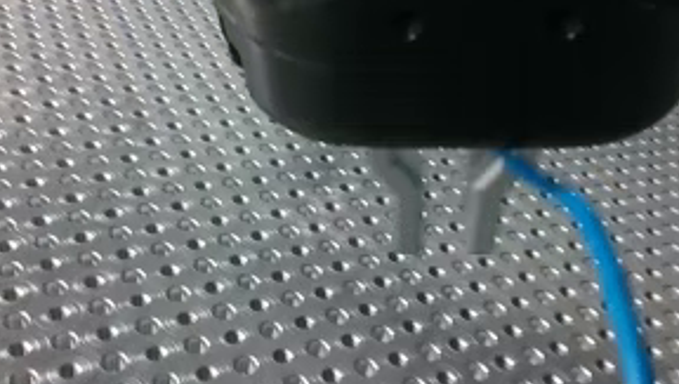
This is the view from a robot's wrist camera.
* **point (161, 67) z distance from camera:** 448 mm
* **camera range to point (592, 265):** 355 mm
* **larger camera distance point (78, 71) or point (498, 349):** point (78, 71)
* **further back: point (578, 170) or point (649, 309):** point (578, 170)
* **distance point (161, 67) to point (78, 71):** 47 mm
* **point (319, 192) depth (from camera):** 368 mm
